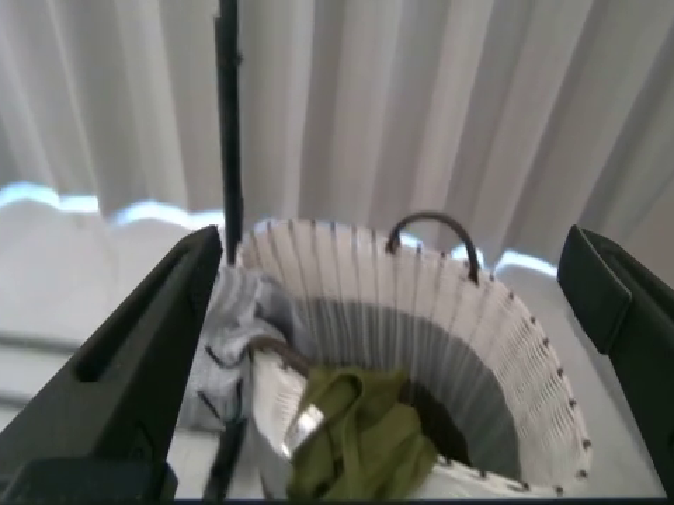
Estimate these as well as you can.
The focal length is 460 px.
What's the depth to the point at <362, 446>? 421 millimetres
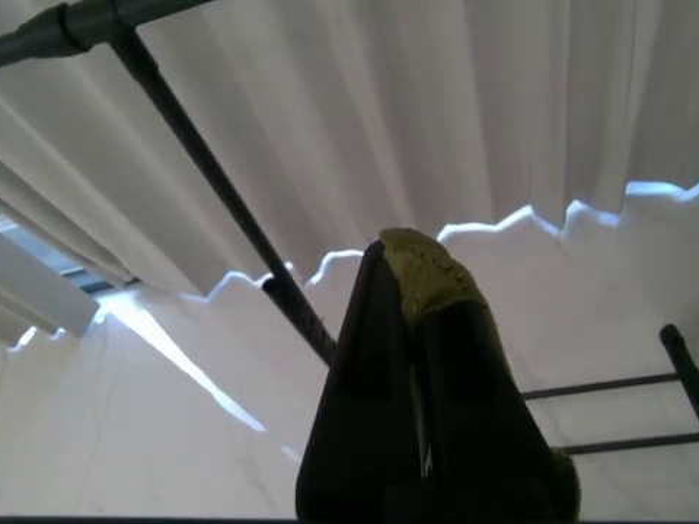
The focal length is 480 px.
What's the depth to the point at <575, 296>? 1299 millimetres
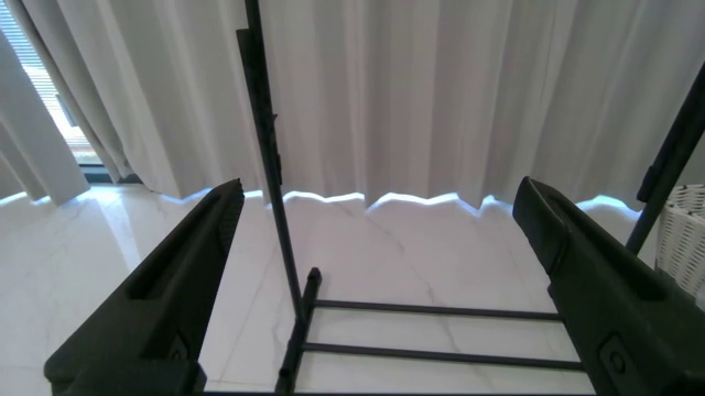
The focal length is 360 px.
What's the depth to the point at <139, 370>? 104 millimetres
